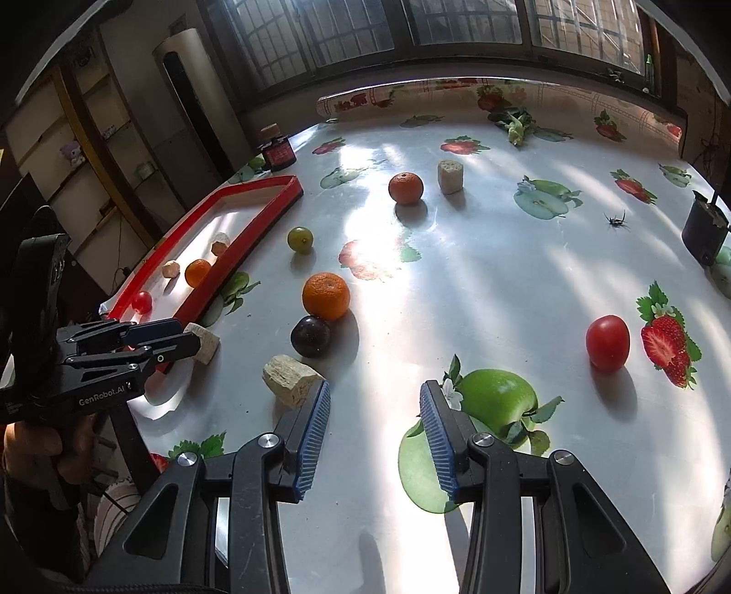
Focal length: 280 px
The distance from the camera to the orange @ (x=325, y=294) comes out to 189 millimeters.
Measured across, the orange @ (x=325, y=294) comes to 34 millimeters.
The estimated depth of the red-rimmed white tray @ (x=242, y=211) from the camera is 382 millimeters.
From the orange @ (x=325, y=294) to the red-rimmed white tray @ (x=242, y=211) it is 296 millimeters.
